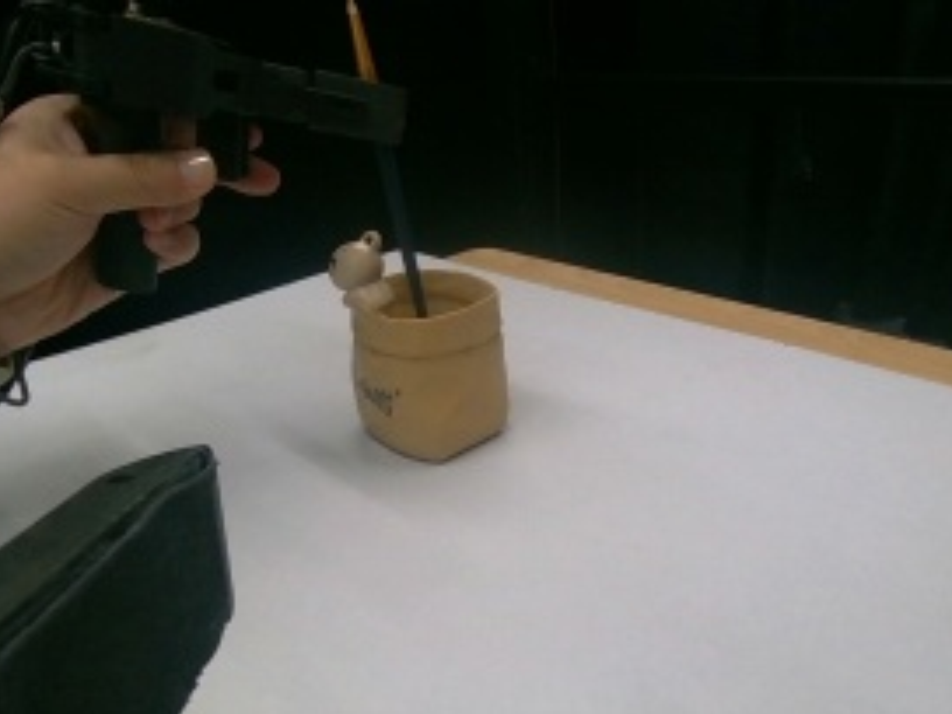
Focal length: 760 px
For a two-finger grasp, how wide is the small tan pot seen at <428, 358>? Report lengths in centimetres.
Approximately 7 centimetres.
